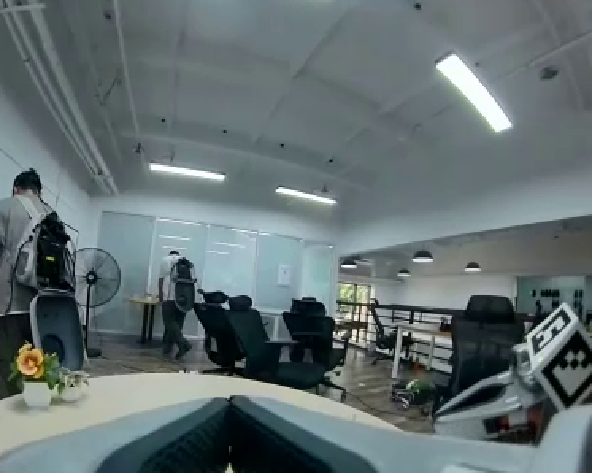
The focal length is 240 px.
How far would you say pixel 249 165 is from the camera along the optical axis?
481.9 cm

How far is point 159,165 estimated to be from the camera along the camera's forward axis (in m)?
3.194

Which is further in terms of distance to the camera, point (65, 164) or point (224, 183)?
point (224, 183)

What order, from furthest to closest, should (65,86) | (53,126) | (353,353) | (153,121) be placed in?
(353,353), (153,121), (53,126), (65,86)

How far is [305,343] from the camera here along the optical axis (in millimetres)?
2146

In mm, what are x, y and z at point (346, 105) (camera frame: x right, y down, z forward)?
(769, -1839, 3375)

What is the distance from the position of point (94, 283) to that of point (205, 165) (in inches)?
126.19

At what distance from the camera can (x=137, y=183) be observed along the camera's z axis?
4.039 meters

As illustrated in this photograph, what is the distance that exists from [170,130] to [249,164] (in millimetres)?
1670

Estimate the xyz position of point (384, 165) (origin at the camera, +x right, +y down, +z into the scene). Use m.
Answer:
(1.839, -1.455, 5.060)

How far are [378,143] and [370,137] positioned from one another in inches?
9.70

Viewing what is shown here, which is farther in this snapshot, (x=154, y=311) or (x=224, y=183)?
(x=224, y=183)

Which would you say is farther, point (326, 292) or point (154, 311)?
point (326, 292)

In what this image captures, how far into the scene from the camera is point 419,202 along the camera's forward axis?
459.9cm

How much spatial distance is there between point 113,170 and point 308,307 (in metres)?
4.478

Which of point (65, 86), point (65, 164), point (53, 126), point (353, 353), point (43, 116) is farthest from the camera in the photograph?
point (353, 353)

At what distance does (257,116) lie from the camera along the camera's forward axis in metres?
3.678

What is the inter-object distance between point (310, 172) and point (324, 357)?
3724 millimetres

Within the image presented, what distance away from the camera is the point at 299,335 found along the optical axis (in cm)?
207.4

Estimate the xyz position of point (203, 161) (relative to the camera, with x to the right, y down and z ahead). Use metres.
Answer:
(-1.732, -1.543, 4.479)

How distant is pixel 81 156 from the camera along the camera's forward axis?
2.383 meters

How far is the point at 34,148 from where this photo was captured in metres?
1.662

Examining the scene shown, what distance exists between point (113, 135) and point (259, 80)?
232.7cm
